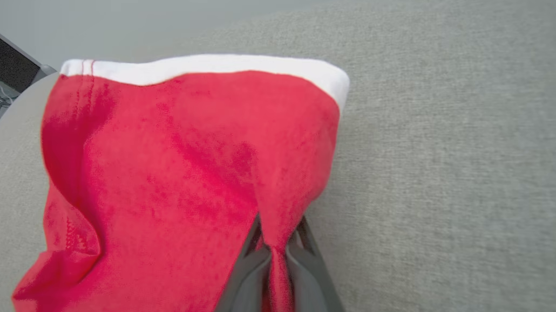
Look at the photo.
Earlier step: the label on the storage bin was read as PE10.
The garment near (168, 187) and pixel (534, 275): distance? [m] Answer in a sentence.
Taking depth into account, the garment near (168, 187) and pixel (534, 275) are 0.185 m apart.
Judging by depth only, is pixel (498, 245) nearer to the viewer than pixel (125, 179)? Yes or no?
yes
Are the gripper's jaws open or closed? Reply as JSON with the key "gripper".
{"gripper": "closed"}
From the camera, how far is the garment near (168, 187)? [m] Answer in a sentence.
By my estimate, the garment near (168, 187) is 0.163 m from the camera.
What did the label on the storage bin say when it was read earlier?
The label on the storage bin said PE10.
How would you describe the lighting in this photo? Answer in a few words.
Bright, fairly even lighting
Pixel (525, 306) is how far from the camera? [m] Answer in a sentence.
In this image, the depth of pixel (525, 306) is roughly 0.094 m.
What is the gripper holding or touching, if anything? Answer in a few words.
Red fabric with a white edge
